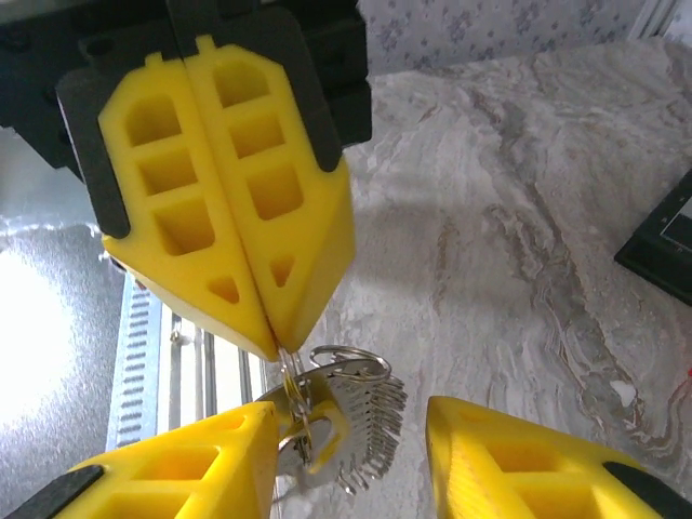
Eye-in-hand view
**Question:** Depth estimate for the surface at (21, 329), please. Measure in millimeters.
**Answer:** I'd estimate 399 mm.

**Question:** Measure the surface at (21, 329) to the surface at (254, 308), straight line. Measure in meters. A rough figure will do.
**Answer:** Around 0.44 m, point to point.

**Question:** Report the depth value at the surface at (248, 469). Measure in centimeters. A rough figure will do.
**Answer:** It's about 7 cm away.

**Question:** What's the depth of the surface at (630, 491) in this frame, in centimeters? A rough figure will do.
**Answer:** Around 6 cm.

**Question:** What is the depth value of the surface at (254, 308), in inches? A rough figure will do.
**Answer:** That's 3 in.

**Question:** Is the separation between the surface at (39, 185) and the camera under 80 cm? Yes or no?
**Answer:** Yes.

